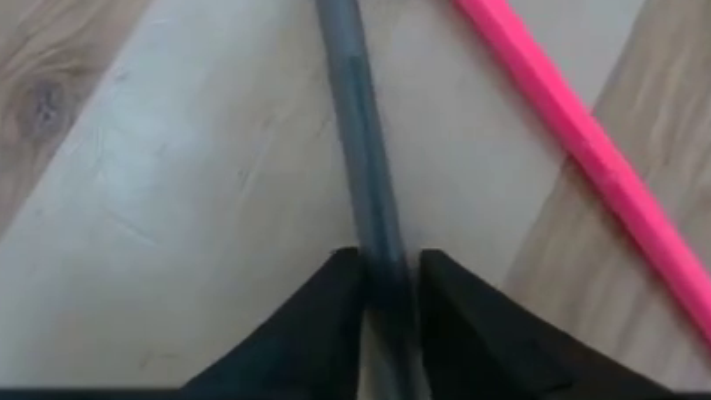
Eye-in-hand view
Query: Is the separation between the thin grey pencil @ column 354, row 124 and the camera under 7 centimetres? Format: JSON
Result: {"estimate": false}
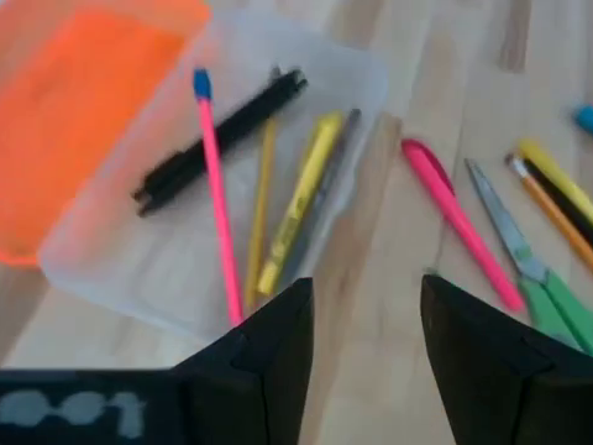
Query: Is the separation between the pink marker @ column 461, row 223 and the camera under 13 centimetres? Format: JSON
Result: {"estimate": false}
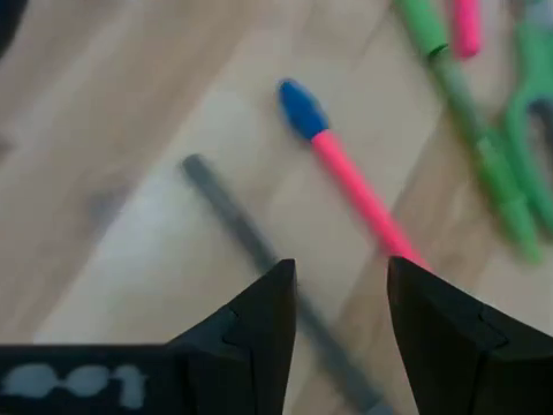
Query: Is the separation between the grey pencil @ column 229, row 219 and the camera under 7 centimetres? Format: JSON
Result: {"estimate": false}
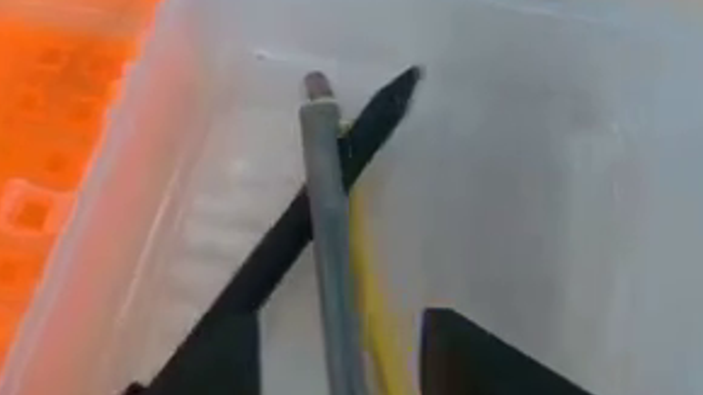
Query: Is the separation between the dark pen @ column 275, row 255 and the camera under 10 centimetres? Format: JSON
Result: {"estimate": false}
